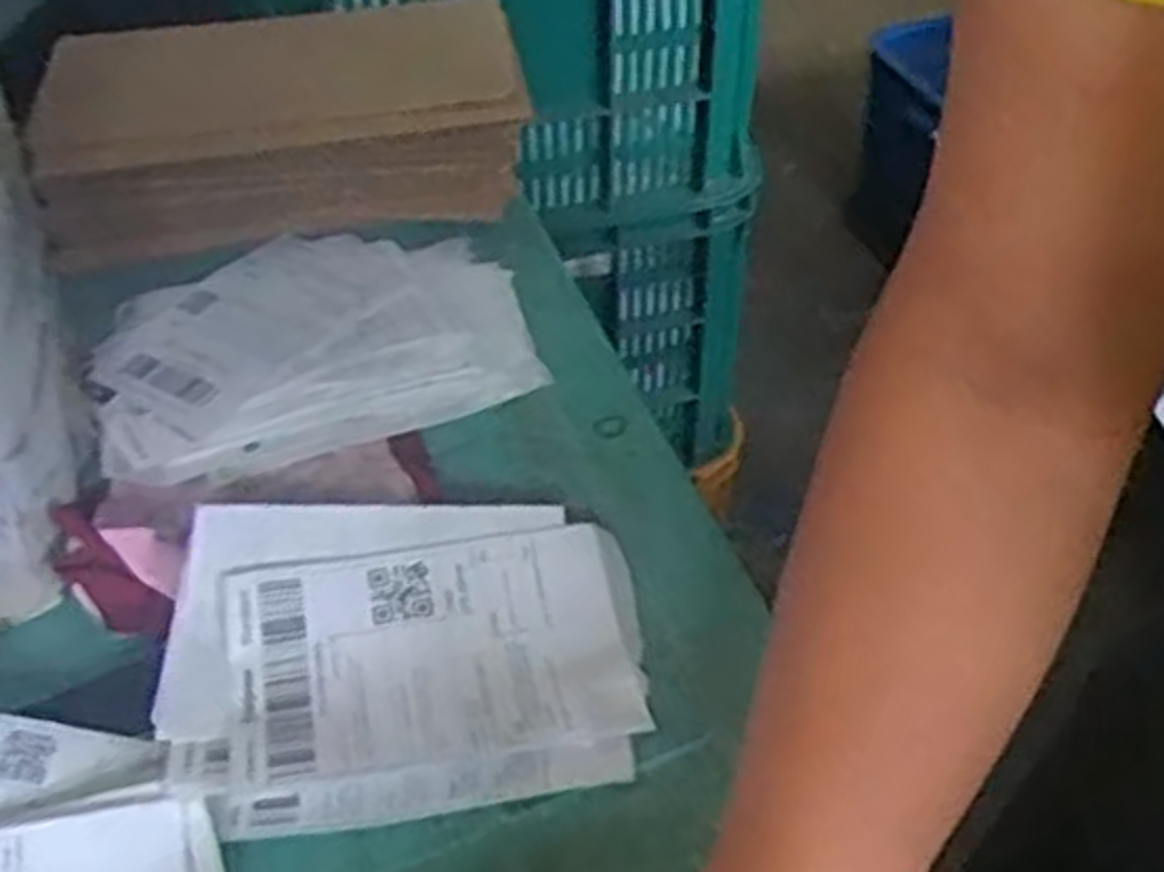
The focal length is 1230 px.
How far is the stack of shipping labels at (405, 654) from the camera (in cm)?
47.6
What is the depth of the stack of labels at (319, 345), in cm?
61.8
